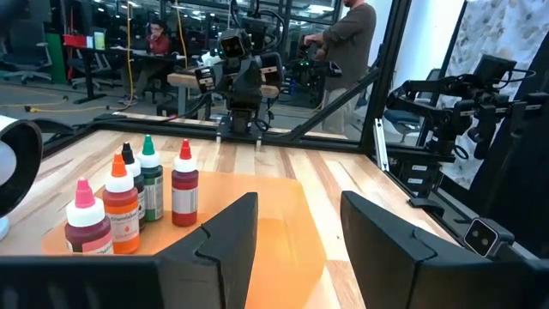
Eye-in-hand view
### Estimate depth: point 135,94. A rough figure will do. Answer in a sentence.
The distance between the camera and point 135,94 comes out to 3840 millimeters.

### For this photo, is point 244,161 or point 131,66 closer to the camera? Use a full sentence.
When point 244,161 and point 131,66 are compared by distance to the camera, the closer is point 244,161.

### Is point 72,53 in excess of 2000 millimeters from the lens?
Yep.

